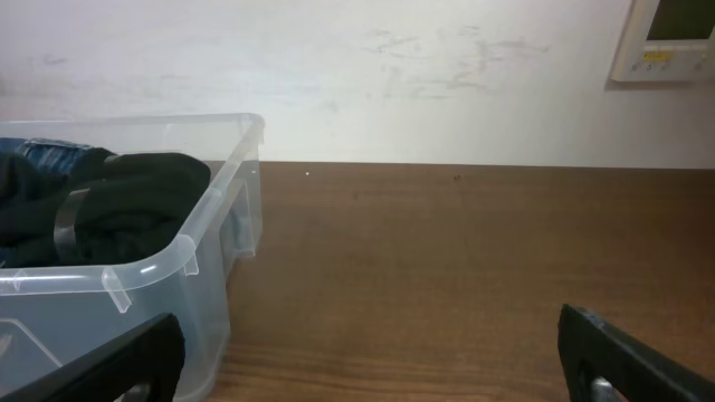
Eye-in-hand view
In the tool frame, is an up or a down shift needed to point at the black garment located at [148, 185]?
You'd move down.
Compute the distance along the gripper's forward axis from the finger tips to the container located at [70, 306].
It's 8.5 cm.
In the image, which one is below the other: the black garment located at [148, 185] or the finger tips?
The finger tips appear below the black garment located at [148, 185] in the image.
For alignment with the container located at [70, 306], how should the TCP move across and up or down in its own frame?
Move 16.0 cm to the left and 6.7 cm down.
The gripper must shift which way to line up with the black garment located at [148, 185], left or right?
Left, judging by the image.
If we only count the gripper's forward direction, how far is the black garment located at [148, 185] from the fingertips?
20.4 cm along the approach axis.
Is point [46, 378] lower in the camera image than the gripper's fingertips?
Yes.
